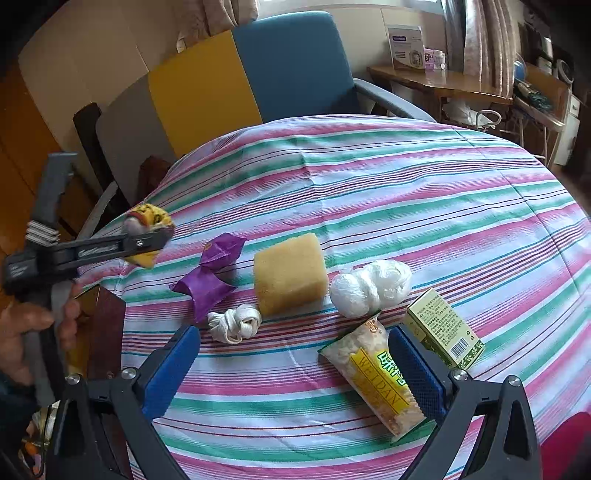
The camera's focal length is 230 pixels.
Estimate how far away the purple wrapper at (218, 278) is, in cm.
24.0
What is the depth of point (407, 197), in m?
0.257
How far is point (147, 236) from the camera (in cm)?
18.7
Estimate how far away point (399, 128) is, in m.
0.335
